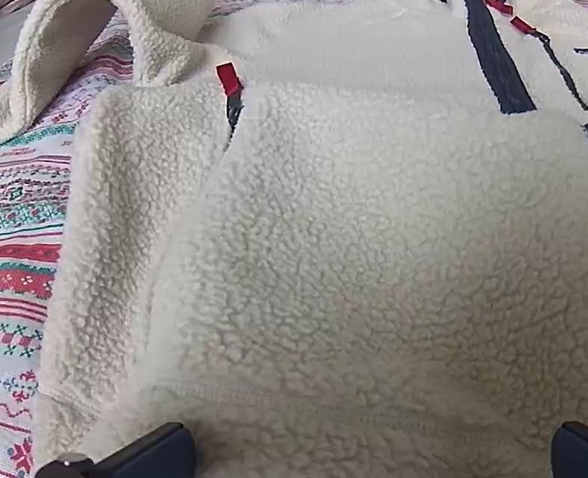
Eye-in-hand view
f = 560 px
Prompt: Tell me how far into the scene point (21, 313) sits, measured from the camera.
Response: approximately 10.0 inches

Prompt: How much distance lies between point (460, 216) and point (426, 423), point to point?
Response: approximately 3.3 inches

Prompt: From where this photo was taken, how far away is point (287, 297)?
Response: approximately 7.3 inches

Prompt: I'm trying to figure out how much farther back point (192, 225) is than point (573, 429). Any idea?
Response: approximately 4.1 inches

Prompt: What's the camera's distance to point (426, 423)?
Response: approximately 5.7 inches

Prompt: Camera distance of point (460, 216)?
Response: approximately 7.8 inches

